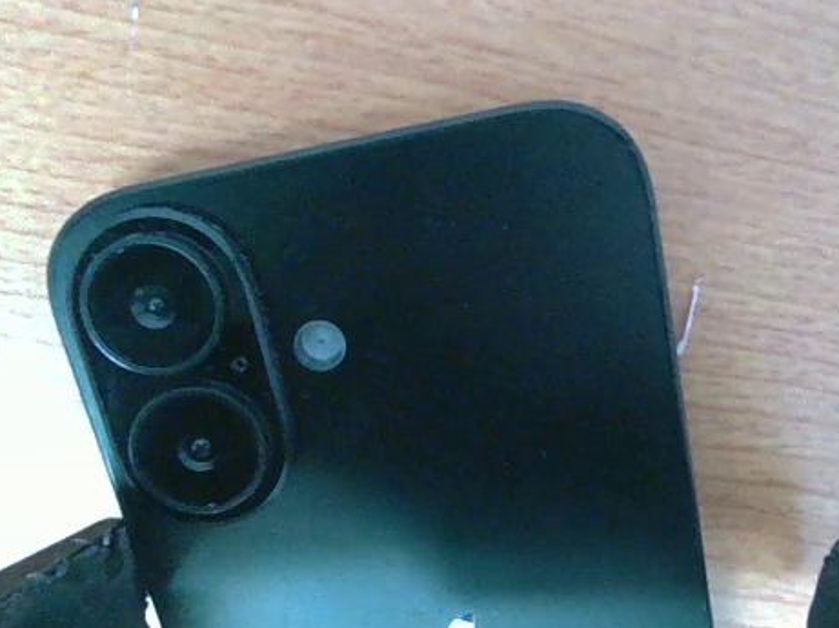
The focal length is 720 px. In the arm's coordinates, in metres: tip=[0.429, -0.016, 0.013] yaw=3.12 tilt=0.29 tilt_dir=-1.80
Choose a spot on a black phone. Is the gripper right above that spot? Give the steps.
Black phone: pixel (421, 463)
Going straight down, the gripper lands at: (483, 555)
Gap right in the image ≈ -0.007 m
Gap up in the image ≈ 0.016 m
Image right, in the arm's axes = (cos(yaw), sin(yaw)) = (cos(3.12), sin(3.12)) = (-1.000, 0.022)
Image up, in the arm's axes = (-sin(yaw), cos(yaw)) = (-0.022, -1.000)
Move = gap right * image right + gap up * image up = -0.007 * (-1.000, 0.022) + 0.016 * (-0.022, -1.000) = (0.007, -0.016) m
Target = tip + move = (0.429, -0.016) + (0.007, -0.016) = (0.436, -0.032) m
Length of the move = sqrt(0.007^2 + (-0.016)^2) = 0.017 m
Lined up (within 0.02 m)? 0.017 < 0.02, so yes
